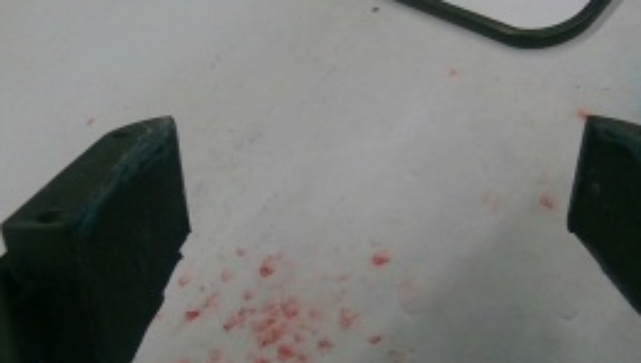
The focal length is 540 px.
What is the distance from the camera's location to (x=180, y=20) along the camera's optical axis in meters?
0.23

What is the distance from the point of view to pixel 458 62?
0.548 feet

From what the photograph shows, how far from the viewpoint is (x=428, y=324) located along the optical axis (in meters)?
0.13

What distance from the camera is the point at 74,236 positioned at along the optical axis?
72 millimetres

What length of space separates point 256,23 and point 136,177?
13.5 cm

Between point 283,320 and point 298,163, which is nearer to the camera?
point 283,320

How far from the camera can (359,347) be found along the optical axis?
0.13 metres

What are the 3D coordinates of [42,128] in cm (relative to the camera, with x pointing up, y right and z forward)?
(2.1, -11.1, 22.0)

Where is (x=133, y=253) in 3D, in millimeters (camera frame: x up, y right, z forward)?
(-12, -30, 88)

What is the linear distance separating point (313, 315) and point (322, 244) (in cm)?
2.0

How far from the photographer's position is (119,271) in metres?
0.08

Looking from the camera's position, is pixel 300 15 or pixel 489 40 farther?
pixel 300 15

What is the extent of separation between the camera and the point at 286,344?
0.14m

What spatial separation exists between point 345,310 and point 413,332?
19 mm

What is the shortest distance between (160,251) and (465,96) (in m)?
0.10

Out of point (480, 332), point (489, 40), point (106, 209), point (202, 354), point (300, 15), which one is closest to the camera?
point (106, 209)

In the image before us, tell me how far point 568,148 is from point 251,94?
10.6 centimetres

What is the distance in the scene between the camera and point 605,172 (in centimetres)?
8.9

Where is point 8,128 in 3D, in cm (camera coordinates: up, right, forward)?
(2.2, -12.9, 22.7)

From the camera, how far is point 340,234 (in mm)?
150

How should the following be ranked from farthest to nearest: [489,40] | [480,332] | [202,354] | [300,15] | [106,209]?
[300,15], [489,40], [202,354], [480,332], [106,209]

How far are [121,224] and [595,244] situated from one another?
0.265 ft

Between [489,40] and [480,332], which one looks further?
[489,40]
